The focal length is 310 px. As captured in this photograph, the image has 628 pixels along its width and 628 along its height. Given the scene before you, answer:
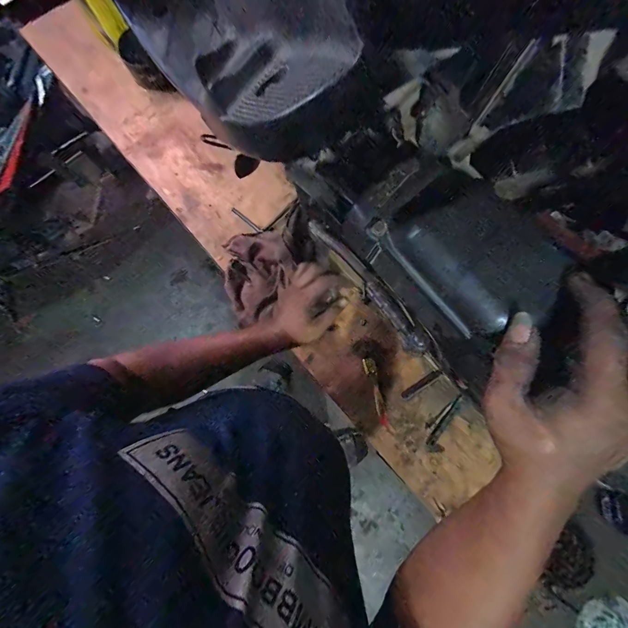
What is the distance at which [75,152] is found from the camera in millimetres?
1372

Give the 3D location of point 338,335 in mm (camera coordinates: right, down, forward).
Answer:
(50, 42, 621)

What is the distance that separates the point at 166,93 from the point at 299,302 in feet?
2.494

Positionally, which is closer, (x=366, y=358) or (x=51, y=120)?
(x=366, y=358)

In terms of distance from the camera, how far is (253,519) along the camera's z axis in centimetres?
22.8

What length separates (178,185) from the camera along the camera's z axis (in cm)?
72.2

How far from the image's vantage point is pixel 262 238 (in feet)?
2.074

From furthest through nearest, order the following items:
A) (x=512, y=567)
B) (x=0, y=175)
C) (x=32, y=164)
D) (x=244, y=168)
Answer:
1. (x=32, y=164)
2. (x=0, y=175)
3. (x=244, y=168)
4. (x=512, y=567)

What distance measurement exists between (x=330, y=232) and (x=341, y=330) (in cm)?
29.0

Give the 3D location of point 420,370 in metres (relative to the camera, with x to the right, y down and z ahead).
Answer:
(0.202, 0.106, 0.583)

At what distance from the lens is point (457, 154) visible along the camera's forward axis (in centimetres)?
28.6

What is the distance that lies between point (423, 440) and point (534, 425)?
0.398 meters

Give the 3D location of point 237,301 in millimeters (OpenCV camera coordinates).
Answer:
(-159, -26, 640)

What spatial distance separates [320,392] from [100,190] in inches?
55.62

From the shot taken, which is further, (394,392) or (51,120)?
(51,120)

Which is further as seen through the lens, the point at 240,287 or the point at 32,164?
the point at 32,164

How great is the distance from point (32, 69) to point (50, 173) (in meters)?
0.444

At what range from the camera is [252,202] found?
2.352ft

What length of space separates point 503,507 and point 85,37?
1318 millimetres

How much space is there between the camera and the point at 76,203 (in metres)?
1.409

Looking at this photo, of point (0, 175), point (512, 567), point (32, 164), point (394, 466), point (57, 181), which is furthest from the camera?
point (57, 181)

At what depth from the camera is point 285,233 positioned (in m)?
0.629

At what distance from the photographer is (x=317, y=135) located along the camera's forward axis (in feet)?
1.079
